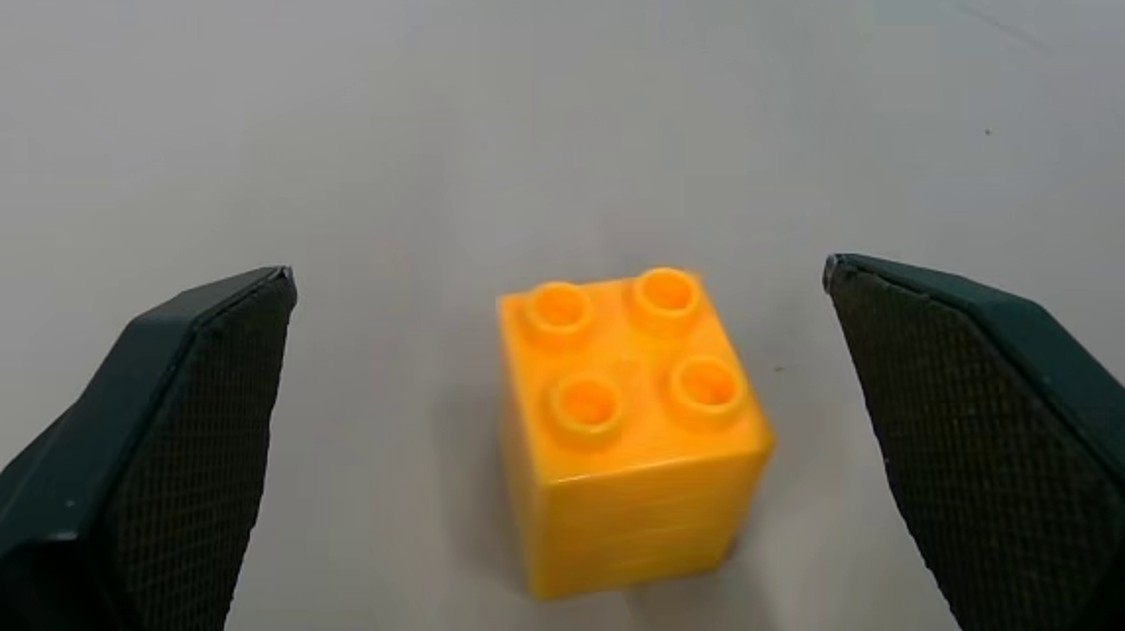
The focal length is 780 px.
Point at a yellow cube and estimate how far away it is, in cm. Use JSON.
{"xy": [632, 433], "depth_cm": 10.5}
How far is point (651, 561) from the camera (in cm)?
11.8
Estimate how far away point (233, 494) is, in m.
0.076
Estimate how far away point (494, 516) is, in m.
0.129
